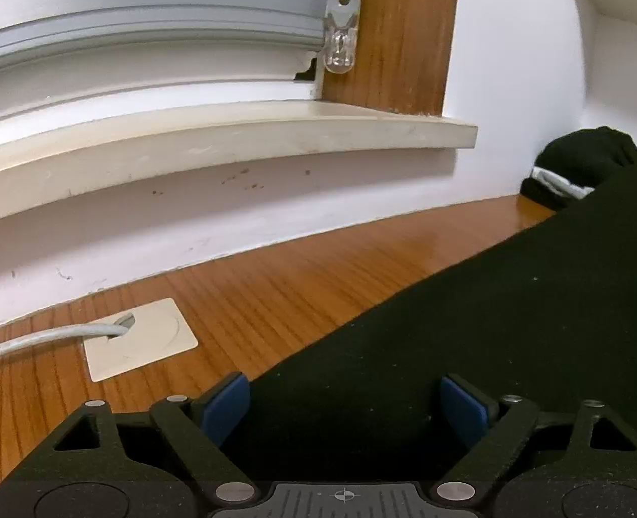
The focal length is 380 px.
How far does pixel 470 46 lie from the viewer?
14.15 inches

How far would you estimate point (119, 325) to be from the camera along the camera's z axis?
0.209 meters

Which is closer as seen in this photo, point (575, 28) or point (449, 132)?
point (449, 132)

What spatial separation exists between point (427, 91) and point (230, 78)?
0.625 feet

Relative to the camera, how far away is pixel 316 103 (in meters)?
0.350

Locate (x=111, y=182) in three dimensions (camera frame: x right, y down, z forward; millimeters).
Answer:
(-114, -43, 182)

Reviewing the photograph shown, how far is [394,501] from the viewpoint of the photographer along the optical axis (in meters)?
0.052

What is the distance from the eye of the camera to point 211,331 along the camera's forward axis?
0.216 m

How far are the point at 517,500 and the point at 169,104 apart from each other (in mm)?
348

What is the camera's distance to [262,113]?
25.4 cm

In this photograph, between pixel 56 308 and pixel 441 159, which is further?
pixel 441 159

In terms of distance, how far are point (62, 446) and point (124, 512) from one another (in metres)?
0.033

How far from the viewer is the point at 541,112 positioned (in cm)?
52.7

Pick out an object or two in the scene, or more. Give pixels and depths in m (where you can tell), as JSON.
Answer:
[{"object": "desk", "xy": [286, 293], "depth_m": 0.258}, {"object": "black cloth", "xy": [563, 308]}, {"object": "cable", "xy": [23, 340]}, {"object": "sill", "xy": [205, 142], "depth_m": 0.209}]

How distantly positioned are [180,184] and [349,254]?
148mm

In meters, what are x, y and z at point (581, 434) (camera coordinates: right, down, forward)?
(0.058, 0.038, 0.061)

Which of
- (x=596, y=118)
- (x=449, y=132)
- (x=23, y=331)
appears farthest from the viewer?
(x=596, y=118)

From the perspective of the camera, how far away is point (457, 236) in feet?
1.233
